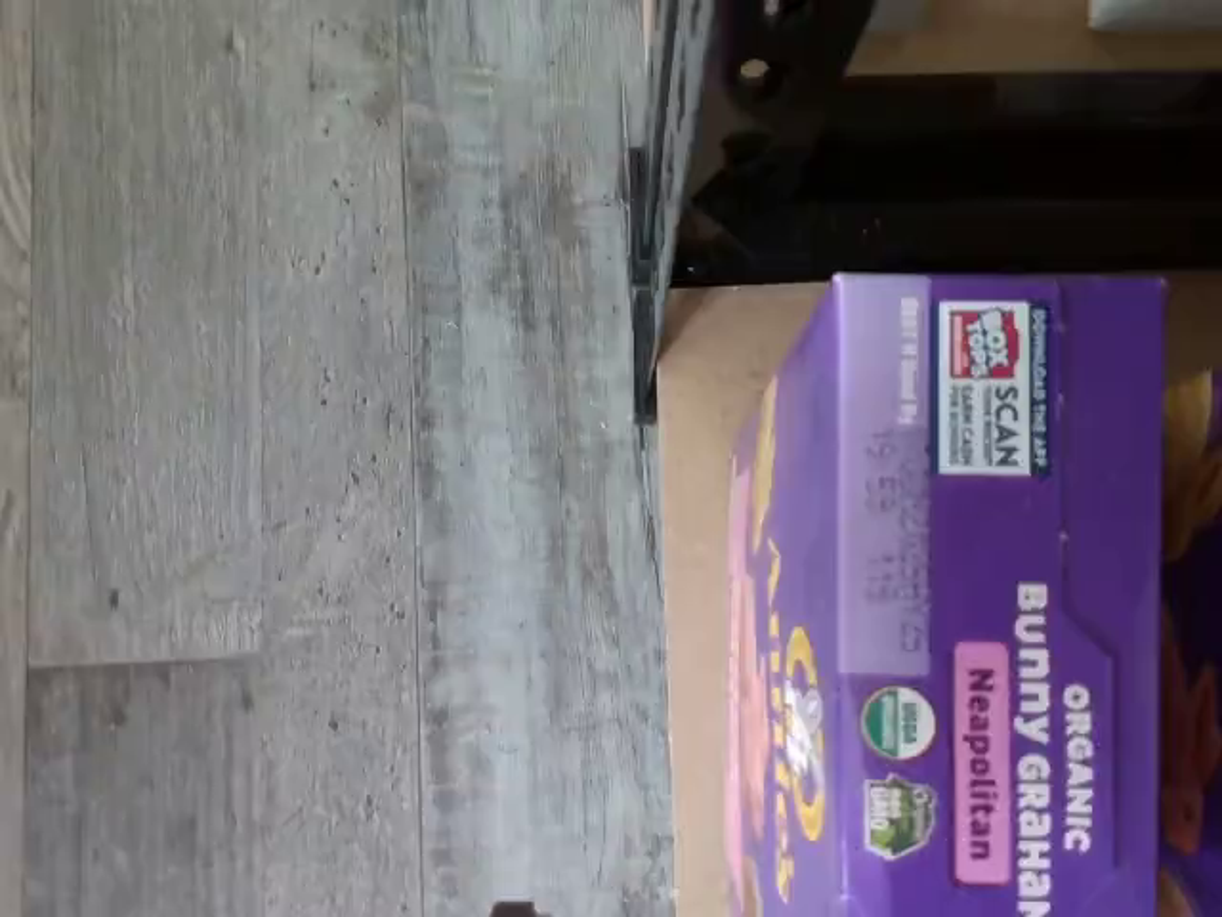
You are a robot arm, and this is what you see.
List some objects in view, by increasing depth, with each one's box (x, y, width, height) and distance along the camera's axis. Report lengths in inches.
purple cracker box: [726, 275, 439, 642]; 6.4 in
black metal shelf frame: [626, 0, 596, 420]; 11.5 in

